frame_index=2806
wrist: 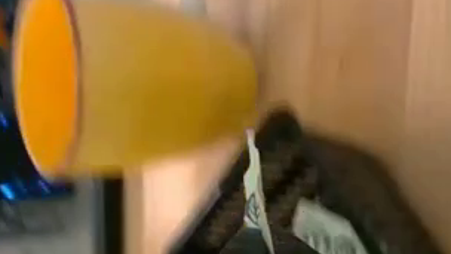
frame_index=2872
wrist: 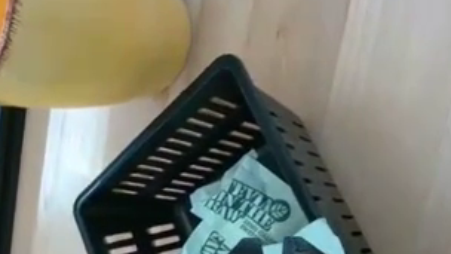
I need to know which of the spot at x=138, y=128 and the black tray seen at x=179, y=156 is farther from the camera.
The spot at x=138, y=128 is further away.
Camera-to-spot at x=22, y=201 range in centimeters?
Roughly 35.0 cm from the viewpoint.
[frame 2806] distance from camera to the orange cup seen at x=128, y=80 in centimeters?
Looks like 19.2 cm.
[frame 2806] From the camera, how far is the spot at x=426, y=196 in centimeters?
Looks like 18.0 cm.
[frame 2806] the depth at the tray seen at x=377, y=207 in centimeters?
That's 15.5 cm.
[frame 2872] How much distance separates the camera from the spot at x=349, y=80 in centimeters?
19.7 cm or so.
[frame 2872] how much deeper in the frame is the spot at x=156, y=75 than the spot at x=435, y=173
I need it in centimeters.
The spot at x=156, y=75 sits 6.6 cm further back.
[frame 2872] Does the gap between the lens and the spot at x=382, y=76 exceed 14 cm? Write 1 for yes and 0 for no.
1
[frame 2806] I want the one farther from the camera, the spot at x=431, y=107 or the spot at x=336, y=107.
The spot at x=336, y=107 is deeper.
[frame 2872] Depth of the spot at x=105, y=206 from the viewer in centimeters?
It's roughly 22.0 cm from the lens.
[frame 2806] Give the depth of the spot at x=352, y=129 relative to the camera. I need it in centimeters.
I'd say 20.6 cm.
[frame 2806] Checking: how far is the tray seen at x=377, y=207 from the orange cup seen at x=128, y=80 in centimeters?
About 10.5 cm, straight-line.
